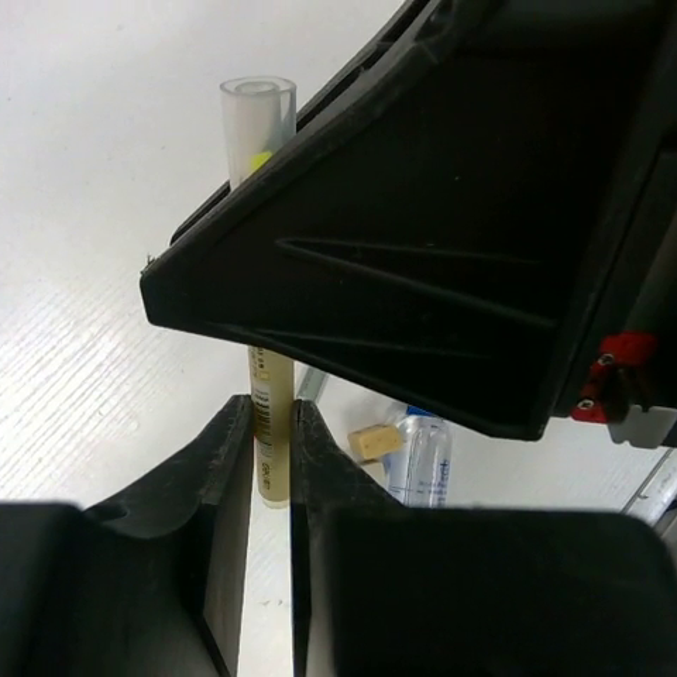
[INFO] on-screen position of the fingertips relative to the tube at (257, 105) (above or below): below
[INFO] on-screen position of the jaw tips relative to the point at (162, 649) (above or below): above
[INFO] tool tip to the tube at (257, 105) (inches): 3.3
